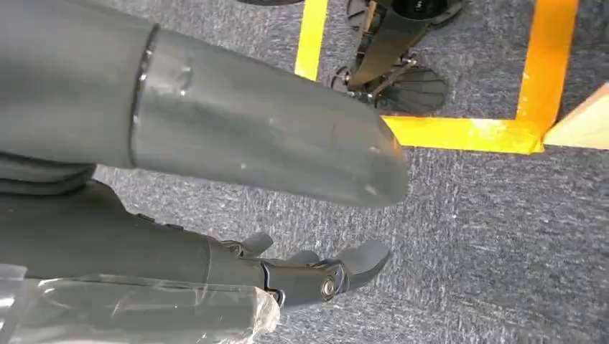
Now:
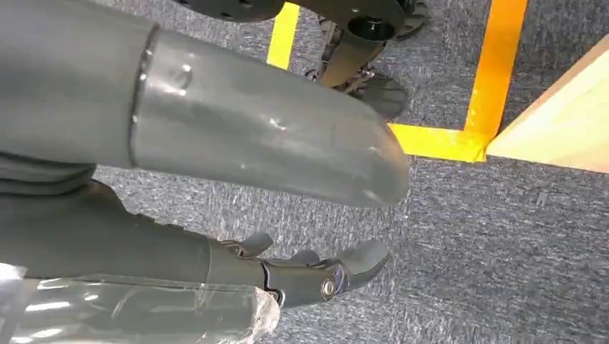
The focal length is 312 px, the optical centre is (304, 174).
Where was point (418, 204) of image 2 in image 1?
[467, 202]
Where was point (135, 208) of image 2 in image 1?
[170, 217]
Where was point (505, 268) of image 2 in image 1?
[575, 271]
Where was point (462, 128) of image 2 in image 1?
[513, 117]
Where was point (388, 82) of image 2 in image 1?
[426, 73]
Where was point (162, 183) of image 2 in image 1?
[196, 191]
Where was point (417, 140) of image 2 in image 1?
[462, 133]
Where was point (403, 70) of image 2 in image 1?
[441, 60]
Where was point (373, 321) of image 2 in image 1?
[423, 331]
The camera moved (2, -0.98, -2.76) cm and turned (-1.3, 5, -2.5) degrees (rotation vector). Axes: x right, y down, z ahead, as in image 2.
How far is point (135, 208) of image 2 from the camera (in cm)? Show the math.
Same point in image 1: (170, 217)
Lens distortion: small
Without the rotation = (170, 217) rotated by (1.3, -5, 2.5) degrees = (135, 205)
Parallax in y = 205 - 208 = -3 px, too small to triangulate
Estimated depth ~ 89.4 cm
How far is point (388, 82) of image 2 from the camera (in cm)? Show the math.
Same point in image 1: (426, 73)
Lens distortion: small
Without the rotation = (426, 73) rotated by (1.3, -5, 2.5) degrees = (401, 73)
Parallax in x = 401 - 388 = 13 px
Pixels from centre = 401 - 304 = 97 px
Depth = (focal length * move right - pixels from centre * move ahead) / parallax = (312 * 2 - 97 * (-2.76)) / 13 = (624 - (-267.72)) / 13 = 891.72 / 13 = 68.6 cm
